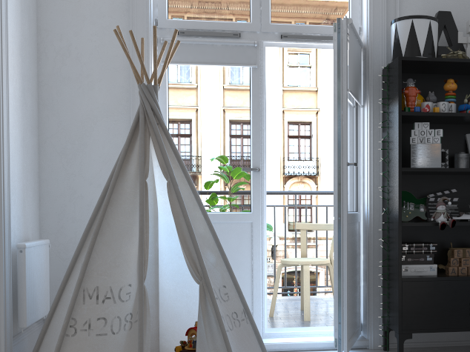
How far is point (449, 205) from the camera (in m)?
3.88
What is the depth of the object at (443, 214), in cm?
363.3
